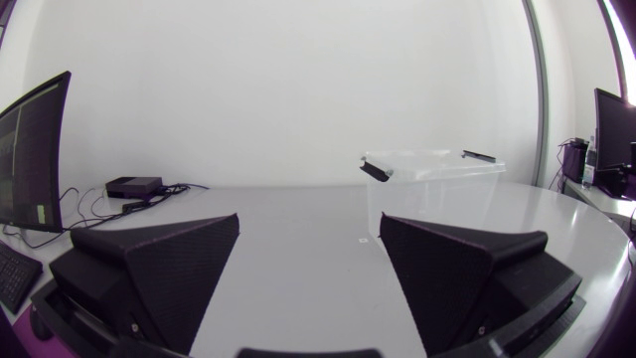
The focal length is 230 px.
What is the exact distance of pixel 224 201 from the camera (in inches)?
26.20

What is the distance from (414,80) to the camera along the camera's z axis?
0.754 meters

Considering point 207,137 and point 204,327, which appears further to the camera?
point 207,137

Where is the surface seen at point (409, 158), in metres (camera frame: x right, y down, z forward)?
(0.232, -0.008, 0.479)

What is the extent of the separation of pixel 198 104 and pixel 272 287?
680 millimetres

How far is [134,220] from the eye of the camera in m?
0.483

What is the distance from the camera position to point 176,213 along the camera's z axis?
0.560 m

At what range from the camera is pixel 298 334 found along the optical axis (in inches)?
8.53

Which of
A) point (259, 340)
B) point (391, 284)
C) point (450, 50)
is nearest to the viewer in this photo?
point (259, 340)

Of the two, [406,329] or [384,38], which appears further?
[384,38]

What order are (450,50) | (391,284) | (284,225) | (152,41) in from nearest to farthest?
(391,284) → (284,225) → (152,41) → (450,50)

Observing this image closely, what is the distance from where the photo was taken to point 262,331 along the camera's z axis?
0.718 feet

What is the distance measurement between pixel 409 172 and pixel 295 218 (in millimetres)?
342

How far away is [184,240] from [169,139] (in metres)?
0.854

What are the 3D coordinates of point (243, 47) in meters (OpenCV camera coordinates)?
(-0.229, -0.406, 0.700)

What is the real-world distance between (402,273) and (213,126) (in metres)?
0.792

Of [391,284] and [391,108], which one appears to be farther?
[391,108]

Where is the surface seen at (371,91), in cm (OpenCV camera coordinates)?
(22.3, -25.1, 75.7)

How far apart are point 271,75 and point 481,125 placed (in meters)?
0.937

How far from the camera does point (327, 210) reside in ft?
1.973

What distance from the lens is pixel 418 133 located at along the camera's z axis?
2.618 feet

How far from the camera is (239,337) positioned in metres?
0.204

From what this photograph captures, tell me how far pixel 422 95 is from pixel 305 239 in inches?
27.11
